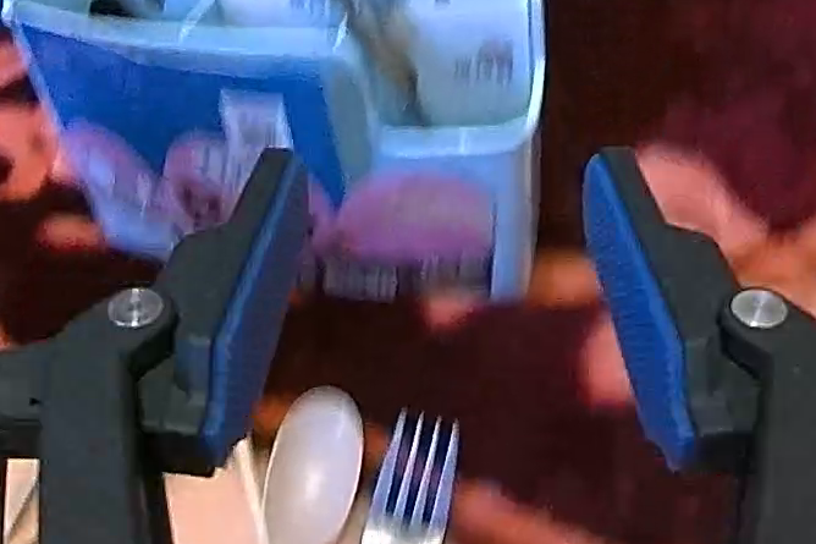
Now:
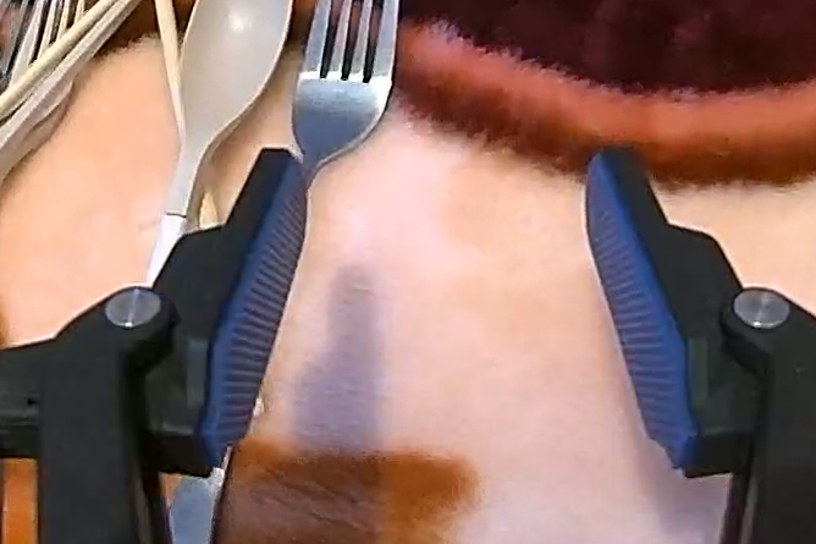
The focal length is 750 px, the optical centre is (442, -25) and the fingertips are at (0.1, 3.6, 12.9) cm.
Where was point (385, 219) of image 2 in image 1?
out of view
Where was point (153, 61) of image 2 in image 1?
[234, 487]
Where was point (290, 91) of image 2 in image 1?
[360, 530]
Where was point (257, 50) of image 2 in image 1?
[332, 502]
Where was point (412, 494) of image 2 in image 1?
out of view
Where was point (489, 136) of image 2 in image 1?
out of view
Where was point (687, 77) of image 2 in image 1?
[688, 541]
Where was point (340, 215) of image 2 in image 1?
out of view
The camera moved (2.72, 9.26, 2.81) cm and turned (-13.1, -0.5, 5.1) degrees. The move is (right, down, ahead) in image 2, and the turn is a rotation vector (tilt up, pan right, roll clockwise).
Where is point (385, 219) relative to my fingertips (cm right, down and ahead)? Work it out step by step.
Same point in image 1: out of view, so can't triangulate
Estimated depth ≈ 15.4 cm
Right of the camera ≈ -1.2 cm
Down from the camera ≈ 5.2 cm
Offset = (right, down, depth) − fingertips = (-1.2, 5.2, 15.4) − (0.1, 3.6, 12.9) = (-1.3, 1.6, 2.5) cm
Between the fingers? no
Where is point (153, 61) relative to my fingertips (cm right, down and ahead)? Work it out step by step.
Same point in image 1: (234, 487)
Lens distortion: too large to triangulate
Estimated depth ≈ 19.8 cm
Right of the camera ≈ -8.1 cm
Down from the camera ≈ 2.4 cm
Offset = (right, down, depth) − fingertips = (-8.1, 2.4, 19.8) − (0.1, 3.6, 12.9) = (-8.2, -1.2, 6.9) cm
Between the fingers? no
